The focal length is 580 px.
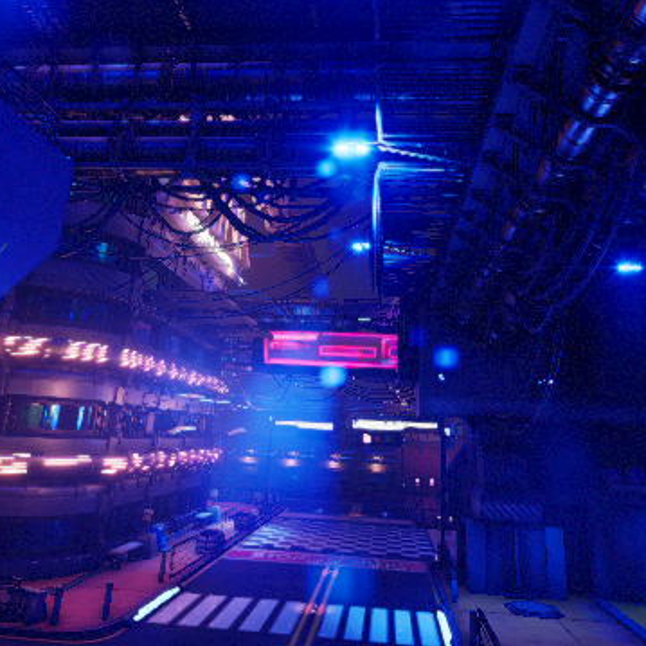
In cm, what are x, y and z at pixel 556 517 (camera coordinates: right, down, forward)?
(1066, 864, 2731)

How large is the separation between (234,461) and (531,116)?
64.8 metres

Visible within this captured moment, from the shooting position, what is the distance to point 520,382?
26.7 meters

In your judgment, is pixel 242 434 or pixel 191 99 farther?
pixel 242 434

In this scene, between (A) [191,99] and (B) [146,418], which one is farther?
(B) [146,418]

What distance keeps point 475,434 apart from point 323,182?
15.6m

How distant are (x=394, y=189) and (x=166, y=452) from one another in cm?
2267

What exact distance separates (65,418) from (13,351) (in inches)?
145

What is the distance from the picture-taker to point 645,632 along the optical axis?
68.9ft

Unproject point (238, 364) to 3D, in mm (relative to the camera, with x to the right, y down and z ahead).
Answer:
(-7210, 3224, 50075)

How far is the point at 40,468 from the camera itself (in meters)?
24.1

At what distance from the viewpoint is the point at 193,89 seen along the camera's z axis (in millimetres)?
18674

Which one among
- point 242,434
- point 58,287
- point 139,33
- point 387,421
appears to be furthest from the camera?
point 242,434

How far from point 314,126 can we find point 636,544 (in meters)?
21.9

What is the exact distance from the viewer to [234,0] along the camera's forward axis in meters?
17.2

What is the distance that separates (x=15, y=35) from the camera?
1921cm

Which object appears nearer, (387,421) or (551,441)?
(551,441)

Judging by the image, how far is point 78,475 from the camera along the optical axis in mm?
25617

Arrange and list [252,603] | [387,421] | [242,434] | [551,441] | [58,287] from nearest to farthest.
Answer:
1. [252,603]
2. [58,287]
3. [551,441]
4. [387,421]
5. [242,434]

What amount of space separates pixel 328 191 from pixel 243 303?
89.9ft

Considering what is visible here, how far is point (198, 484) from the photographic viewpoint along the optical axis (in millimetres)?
40786

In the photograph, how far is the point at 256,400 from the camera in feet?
231

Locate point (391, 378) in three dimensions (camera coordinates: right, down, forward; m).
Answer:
(5.85, 4.44, 49.88)
